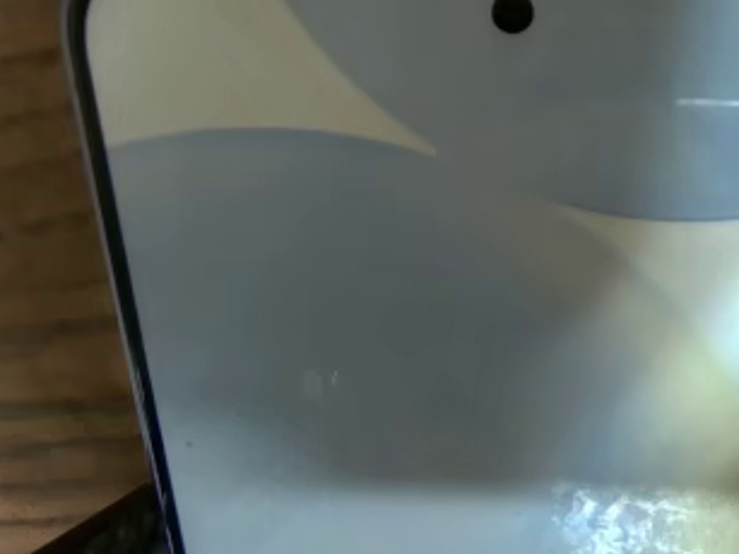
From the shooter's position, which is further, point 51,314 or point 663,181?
point 51,314

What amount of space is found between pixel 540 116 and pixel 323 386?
34 mm

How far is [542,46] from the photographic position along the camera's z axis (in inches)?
2.41

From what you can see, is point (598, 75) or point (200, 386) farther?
point (200, 386)

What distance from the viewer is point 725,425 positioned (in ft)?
0.24

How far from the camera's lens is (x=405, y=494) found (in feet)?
0.27

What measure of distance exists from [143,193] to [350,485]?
3.5 cm

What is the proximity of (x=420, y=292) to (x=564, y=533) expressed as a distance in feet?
0.10

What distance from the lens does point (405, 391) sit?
77 mm

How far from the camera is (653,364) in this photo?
0.07 m

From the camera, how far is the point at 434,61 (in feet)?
0.21

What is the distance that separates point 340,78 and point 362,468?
0.130ft

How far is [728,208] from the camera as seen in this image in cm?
6.4

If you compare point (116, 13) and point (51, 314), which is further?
point (51, 314)

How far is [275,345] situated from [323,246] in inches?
0.46

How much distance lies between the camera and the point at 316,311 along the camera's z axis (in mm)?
75

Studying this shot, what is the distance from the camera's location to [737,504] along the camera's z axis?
77 mm

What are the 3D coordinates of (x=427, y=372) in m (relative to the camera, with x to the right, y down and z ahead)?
(0.006, 0.009, 0.076)

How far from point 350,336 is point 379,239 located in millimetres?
10

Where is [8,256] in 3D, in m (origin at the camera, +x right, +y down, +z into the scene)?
(-0.037, -0.002, 0.090)

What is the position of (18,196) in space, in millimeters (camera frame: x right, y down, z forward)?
(-35, -8, 87)
